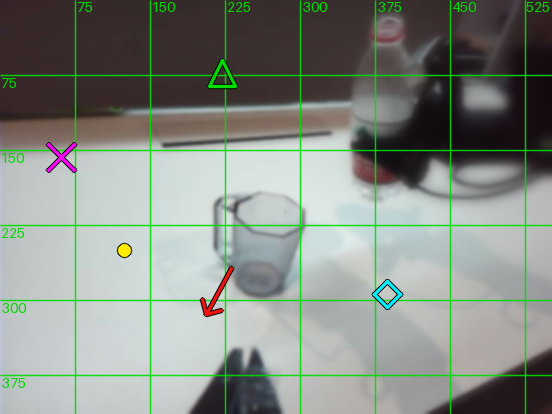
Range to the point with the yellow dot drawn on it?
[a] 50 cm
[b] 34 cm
a
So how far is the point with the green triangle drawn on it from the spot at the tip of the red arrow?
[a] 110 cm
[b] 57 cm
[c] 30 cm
b
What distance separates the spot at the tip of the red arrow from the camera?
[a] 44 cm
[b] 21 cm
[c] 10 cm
a
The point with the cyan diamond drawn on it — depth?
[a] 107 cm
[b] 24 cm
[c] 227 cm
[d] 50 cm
d
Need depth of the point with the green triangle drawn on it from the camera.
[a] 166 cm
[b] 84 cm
b
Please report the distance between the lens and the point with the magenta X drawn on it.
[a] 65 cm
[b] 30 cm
a
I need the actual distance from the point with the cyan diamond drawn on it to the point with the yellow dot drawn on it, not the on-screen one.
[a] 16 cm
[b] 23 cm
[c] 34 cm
c
